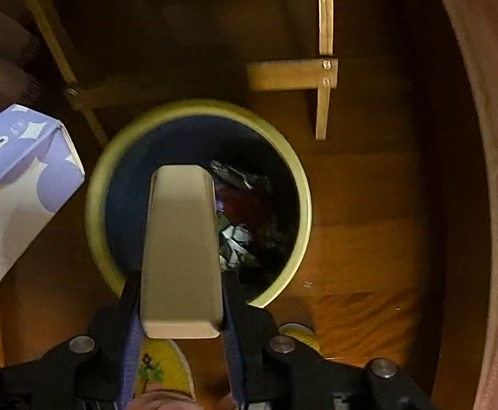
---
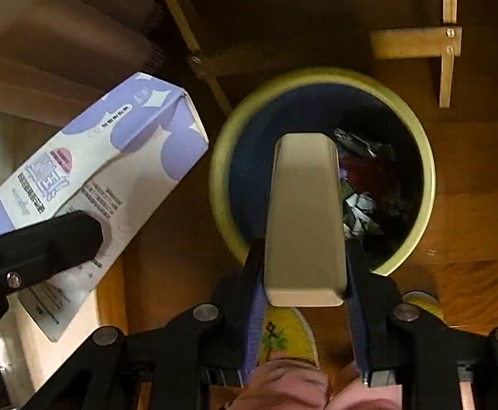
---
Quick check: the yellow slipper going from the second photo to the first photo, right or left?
Left

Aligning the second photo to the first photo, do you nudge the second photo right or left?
Left

